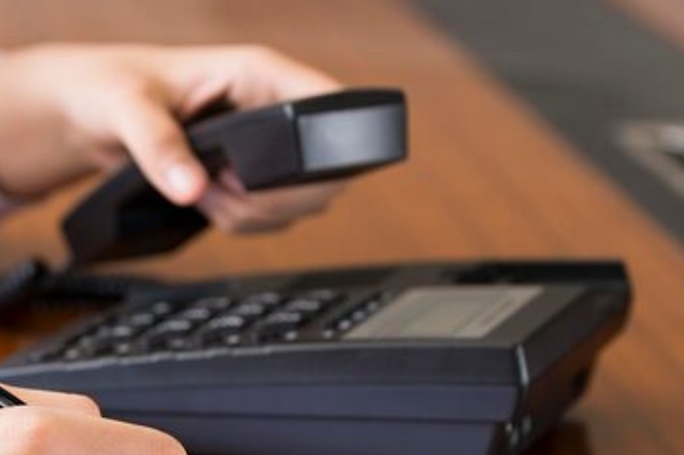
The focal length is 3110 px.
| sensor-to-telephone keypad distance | 1117 mm |
